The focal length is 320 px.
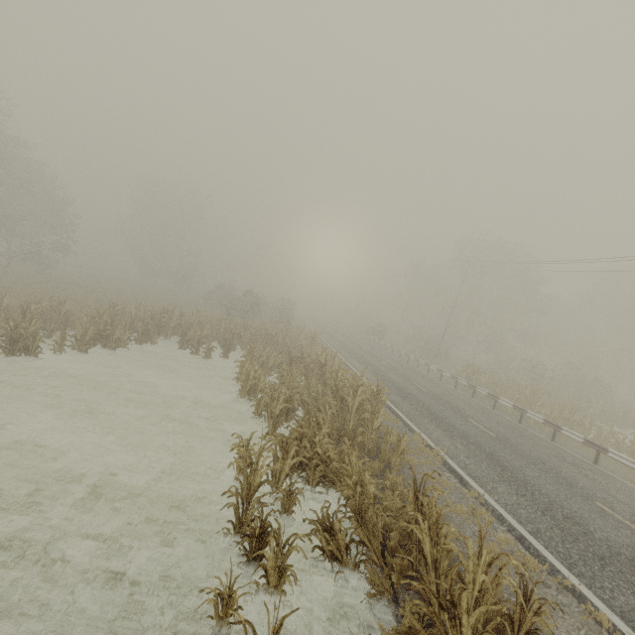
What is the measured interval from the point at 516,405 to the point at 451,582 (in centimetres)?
1650

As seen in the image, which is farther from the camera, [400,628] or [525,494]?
[525,494]

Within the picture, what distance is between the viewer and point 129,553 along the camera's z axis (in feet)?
18.2

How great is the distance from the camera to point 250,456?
21.7ft

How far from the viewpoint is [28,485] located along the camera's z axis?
21.6ft

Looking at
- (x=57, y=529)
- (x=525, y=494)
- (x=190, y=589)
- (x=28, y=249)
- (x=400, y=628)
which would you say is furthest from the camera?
(x=28, y=249)

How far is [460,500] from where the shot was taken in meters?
8.12

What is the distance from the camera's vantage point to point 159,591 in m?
5.02

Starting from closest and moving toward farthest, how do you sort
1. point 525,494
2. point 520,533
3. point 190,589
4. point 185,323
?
point 190,589 → point 520,533 → point 525,494 → point 185,323

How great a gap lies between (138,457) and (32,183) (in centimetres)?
3243

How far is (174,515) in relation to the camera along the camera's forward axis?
6.63 meters

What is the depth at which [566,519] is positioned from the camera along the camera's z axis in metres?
7.84

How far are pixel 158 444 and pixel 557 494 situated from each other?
11.4 metres

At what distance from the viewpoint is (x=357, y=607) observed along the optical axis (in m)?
5.27

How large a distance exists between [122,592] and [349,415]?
7.11 meters

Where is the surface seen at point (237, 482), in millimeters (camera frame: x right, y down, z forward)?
(-1918, 3967, 7625)

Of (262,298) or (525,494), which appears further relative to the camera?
(262,298)

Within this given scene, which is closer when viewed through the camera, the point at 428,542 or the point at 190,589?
the point at 428,542

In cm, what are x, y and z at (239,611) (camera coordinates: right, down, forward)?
(-122, 462, 498)
